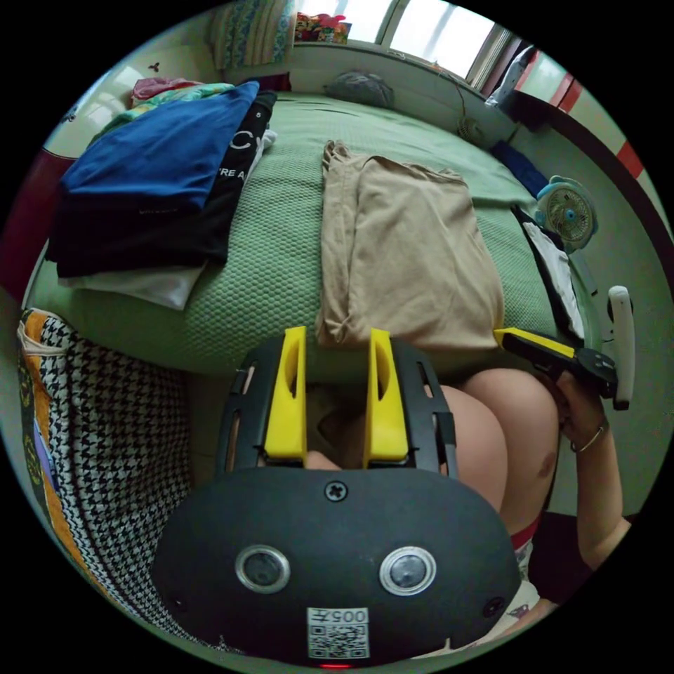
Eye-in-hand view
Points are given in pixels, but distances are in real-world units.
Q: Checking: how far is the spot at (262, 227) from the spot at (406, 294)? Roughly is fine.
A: 20 cm
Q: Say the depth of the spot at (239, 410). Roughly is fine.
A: 7 cm
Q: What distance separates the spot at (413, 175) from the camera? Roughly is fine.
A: 28 cm
